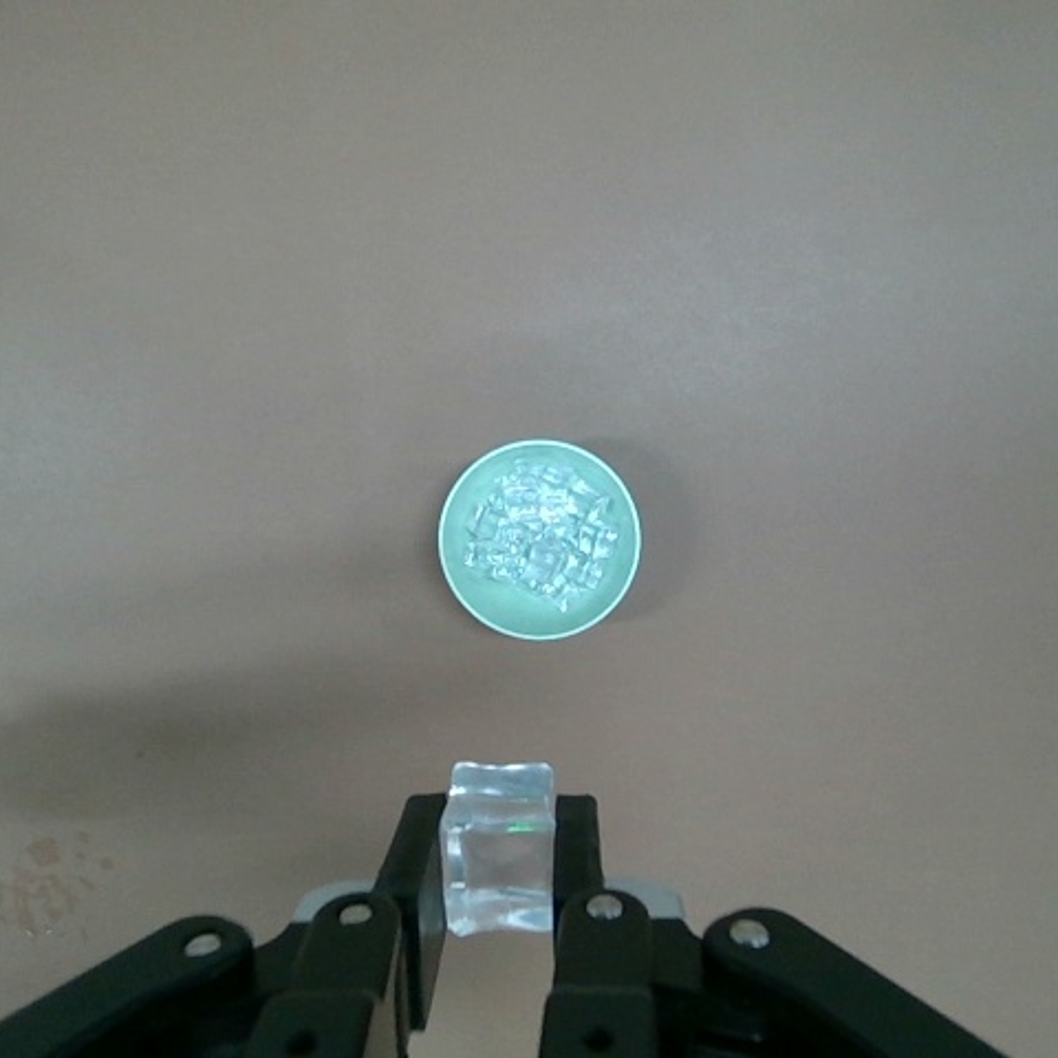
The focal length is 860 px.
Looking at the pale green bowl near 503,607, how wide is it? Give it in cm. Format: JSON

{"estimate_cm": 13.5}

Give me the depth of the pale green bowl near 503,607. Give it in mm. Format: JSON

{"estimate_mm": 595}

